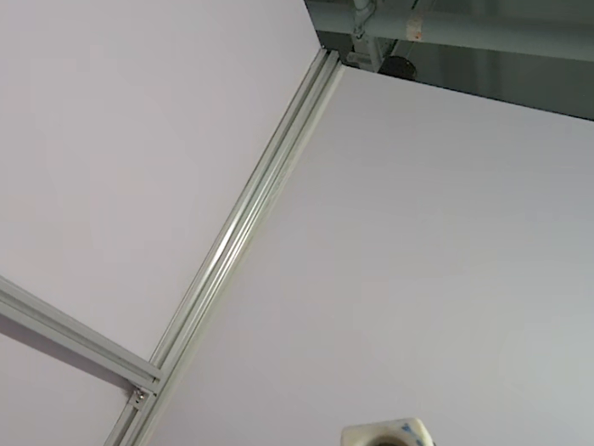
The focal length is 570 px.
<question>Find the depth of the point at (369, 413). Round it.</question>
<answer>About 28 in.</answer>
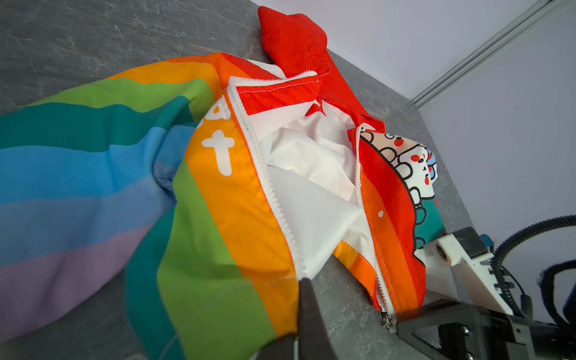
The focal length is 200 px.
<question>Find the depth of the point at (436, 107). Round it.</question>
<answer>About 27 in.</answer>
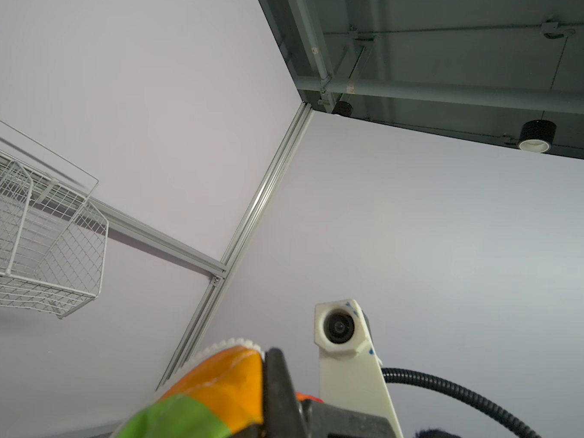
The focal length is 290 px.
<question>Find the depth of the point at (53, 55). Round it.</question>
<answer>About 14 in.</answer>
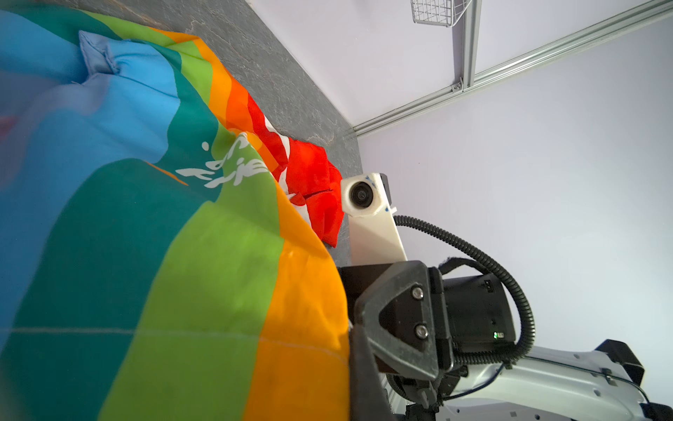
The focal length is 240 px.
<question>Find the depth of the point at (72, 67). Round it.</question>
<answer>About 6 in.</answer>
